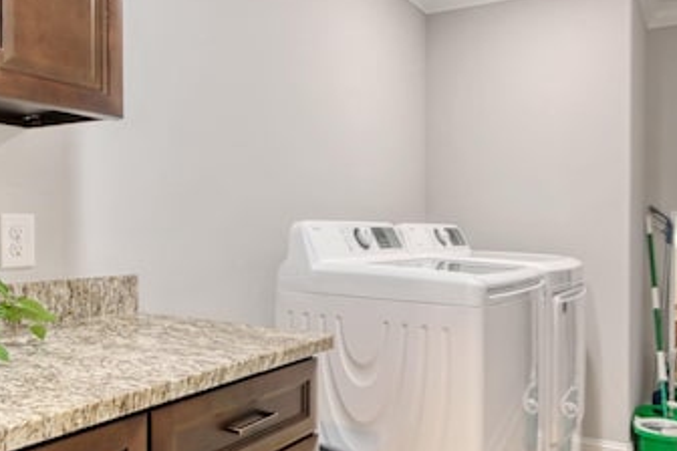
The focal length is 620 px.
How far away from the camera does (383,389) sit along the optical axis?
1.93 meters

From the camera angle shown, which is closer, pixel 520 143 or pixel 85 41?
pixel 85 41

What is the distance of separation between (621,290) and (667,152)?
43.9 inches

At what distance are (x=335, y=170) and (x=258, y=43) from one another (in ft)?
2.13

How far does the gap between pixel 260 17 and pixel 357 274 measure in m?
0.96

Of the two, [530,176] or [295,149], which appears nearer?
[295,149]

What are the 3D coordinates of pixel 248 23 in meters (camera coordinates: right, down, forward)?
(-0.30, -0.69, 2.09)

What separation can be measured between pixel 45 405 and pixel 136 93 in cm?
103

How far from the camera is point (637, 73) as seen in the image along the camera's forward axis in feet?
9.93

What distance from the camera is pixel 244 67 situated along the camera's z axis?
207 cm

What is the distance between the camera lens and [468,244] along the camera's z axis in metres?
3.21

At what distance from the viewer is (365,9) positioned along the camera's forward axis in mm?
2773

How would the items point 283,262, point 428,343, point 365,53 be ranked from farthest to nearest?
point 365,53 → point 283,262 → point 428,343

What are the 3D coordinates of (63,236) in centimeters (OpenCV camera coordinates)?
(-66, 2, 155)

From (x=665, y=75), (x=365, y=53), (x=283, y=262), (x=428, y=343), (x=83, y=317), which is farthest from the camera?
(x=665, y=75)

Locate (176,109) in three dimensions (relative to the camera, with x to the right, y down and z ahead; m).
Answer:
(-0.47, -0.34, 1.82)

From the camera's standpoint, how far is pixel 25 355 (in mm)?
1194

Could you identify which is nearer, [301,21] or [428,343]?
[428,343]

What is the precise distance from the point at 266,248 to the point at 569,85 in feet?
5.72

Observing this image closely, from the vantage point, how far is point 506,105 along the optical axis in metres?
3.11

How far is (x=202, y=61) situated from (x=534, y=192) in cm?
184

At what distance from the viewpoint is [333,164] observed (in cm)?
256

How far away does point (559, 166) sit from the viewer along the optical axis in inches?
117
